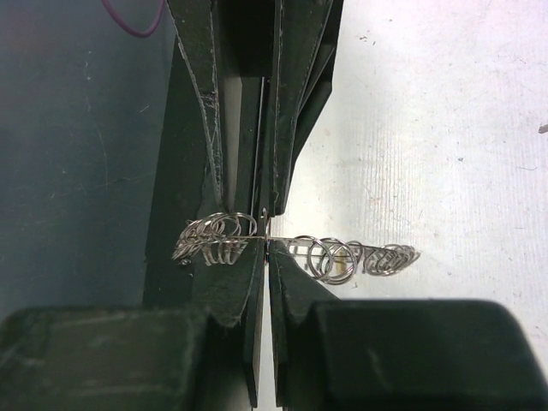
the spot at pixel (x=524, y=238) distance from lens ... 36 cm
range to the spot at pixel (x=288, y=113) ... 12 cm
the spot at pixel (x=32, y=302) camera depth ... 45 cm
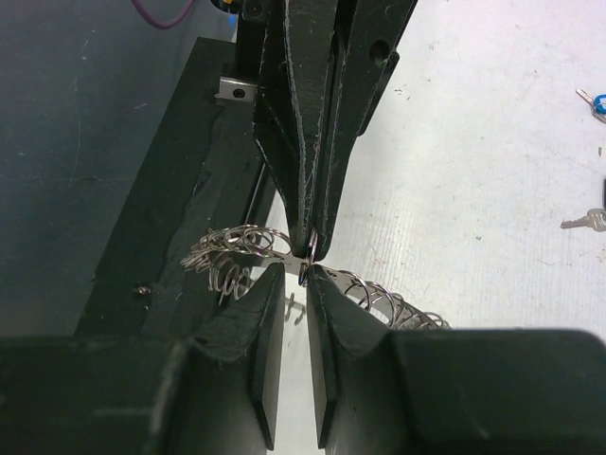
the spot at pixel (x=399, y=66) distance from lens ... 47 cm
range to the spot at pixel (x=329, y=22) ... 13 cm
the spot at pixel (x=119, y=19) camera depth ... 50 cm
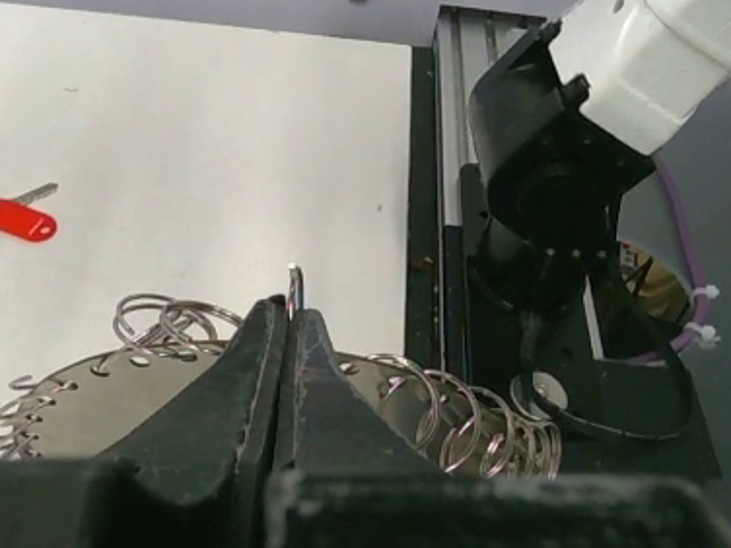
the spot at pixel (x=712, y=436) distance from lens ... 41 cm
range to the spot at pixel (x=492, y=379) ... 41 cm
the spot at pixel (x=364, y=449) camera depth ... 8 cm
